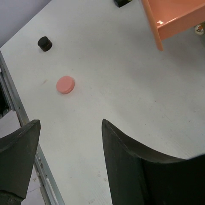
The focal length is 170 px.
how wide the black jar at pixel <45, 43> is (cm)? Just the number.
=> 5.3
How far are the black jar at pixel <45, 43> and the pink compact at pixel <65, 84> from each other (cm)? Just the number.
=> 21.6
